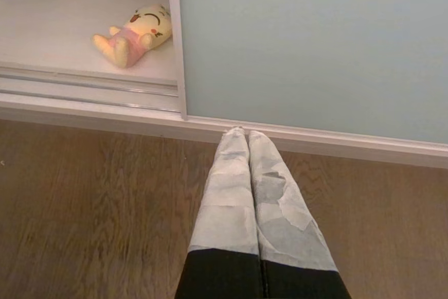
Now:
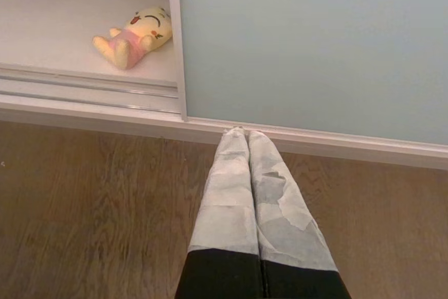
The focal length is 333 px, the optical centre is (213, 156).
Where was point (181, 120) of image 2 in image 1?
[181, 118]
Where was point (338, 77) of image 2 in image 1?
[339, 76]
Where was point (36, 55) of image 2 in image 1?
[35, 54]
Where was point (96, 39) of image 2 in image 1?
[96, 38]
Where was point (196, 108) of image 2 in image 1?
[196, 107]
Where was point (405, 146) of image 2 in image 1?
[406, 145]
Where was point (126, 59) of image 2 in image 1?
[125, 58]
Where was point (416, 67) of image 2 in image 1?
[418, 66]
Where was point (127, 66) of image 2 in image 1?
[127, 65]
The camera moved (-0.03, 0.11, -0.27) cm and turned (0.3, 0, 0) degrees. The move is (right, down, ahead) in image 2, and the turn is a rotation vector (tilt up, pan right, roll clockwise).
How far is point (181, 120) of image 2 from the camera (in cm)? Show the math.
In image 1: (181, 118)
Lens distortion: small
With the camera's turn undone = (181, 118) rotated by (-0.3, 0, 0) degrees = (181, 120)
Disparity in x = 181 - 181 = 0 px, too small to triangulate
Depth ≈ 71.2 cm
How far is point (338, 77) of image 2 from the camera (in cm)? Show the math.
In image 1: (339, 76)
Lens distortion: small
With the camera's turn undone = (339, 76) rotated by (-0.3, 0, 0) degrees = (339, 78)
Disparity in x = 339 - 338 = 1 px, too small to triangulate
Depth ≈ 54.0 cm
